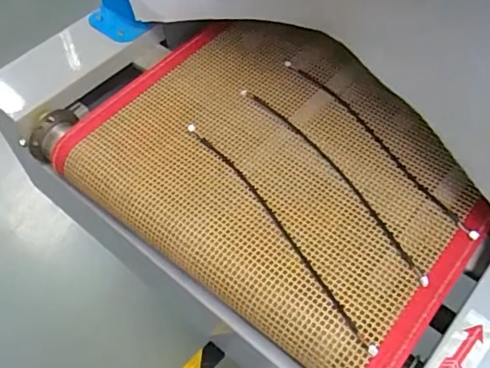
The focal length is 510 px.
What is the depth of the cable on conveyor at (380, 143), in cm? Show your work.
Endpoints: (289, 61), (478, 238)
True size ≈ 26.6 cm
Apparent size = √((478 − 289)² + (238 − 61)²) = 259 px
Depth = focal length × true size / apparent size = 510 × 26.6 / 259 = 52.4 cm
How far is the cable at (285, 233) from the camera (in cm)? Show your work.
Endpoints: (191, 124), (375, 352)
True size ≈ 26.4 cm
Apparent size = √((375 − 191)² + (352 − 124)²) = 293 px
Depth = focal length × true size / apparent size = 510 × 26.4 / 293 = 46.0 cm
